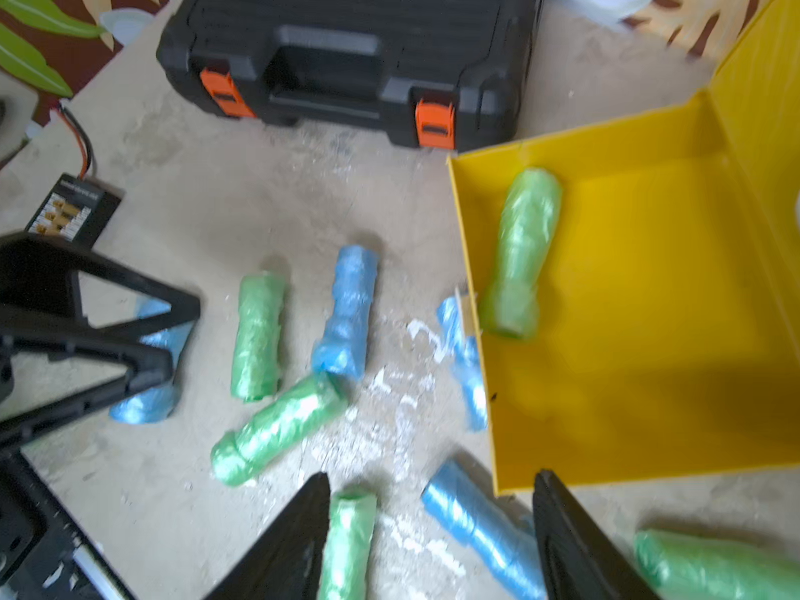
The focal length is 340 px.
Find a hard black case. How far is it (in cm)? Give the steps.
Pixel: (346, 53)
Edge pixels: (166, 75), (525, 75)
Size in pixels = 525 - 166 = 359 px
Actual size ≈ 35.6 cm
Distance from the camera = focal length × actual size / size in pixels = 340 × 35.6 / 359 = 33.7 cm
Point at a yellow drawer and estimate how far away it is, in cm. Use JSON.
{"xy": [654, 363], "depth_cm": 22.4}
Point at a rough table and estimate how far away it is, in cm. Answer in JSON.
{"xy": [263, 181], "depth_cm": 37.5}
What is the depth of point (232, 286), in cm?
34.7
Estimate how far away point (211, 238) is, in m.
0.36
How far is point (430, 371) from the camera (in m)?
0.31
